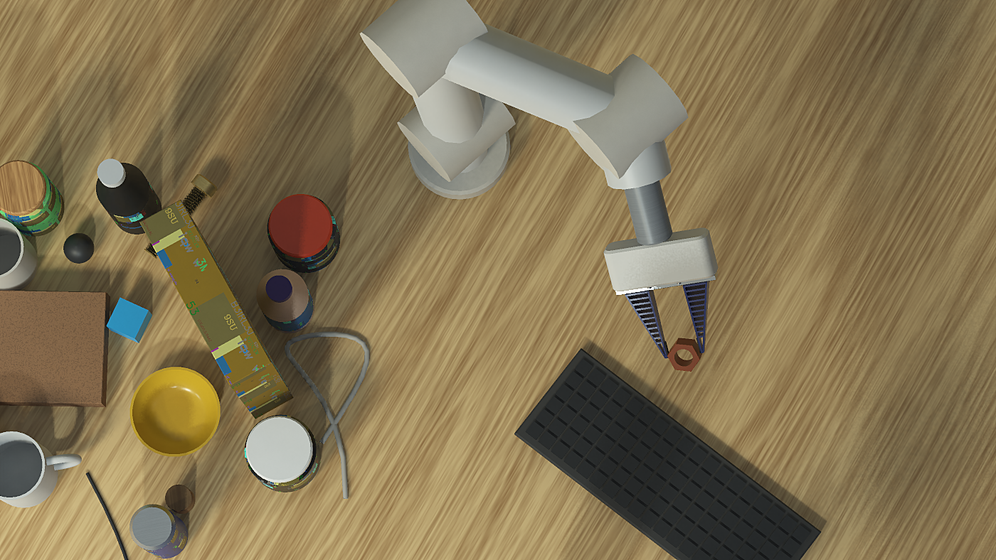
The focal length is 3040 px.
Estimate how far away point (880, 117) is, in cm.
367.6
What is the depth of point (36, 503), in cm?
360.1
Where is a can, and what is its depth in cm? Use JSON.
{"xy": [159, 531], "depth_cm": 347.0}
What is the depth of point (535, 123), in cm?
368.1
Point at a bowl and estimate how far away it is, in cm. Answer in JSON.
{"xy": [175, 411], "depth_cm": 362.4}
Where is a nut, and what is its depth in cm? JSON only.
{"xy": [683, 363], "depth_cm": 338.8}
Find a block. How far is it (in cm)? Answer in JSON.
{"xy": [129, 320], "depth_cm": 360.9}
